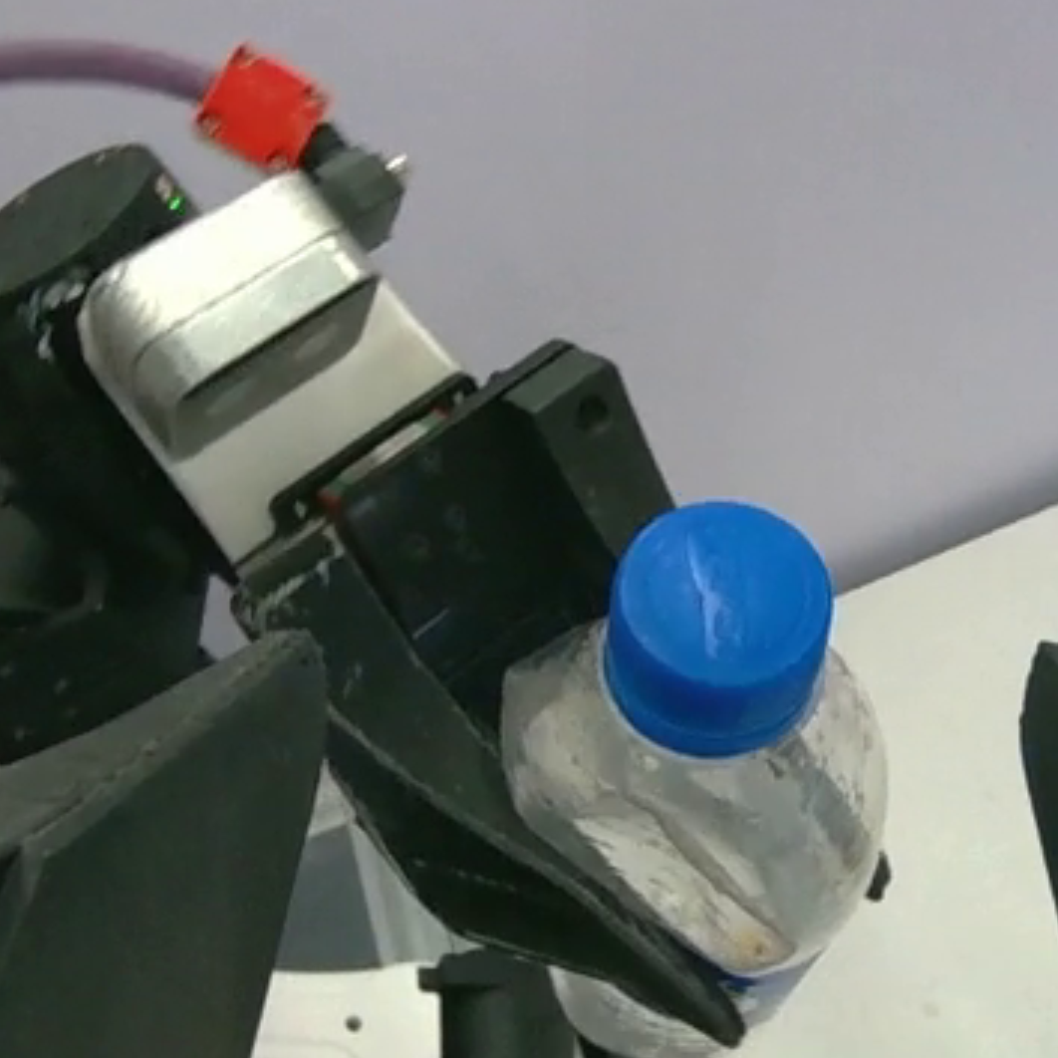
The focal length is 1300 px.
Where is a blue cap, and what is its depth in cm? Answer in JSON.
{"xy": [718, 599], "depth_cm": 17.3}
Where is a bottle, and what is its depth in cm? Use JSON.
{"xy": [691, 736], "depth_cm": 17.8}
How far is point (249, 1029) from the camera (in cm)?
12.4
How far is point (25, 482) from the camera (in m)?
0.319
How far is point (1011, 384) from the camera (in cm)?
84.8
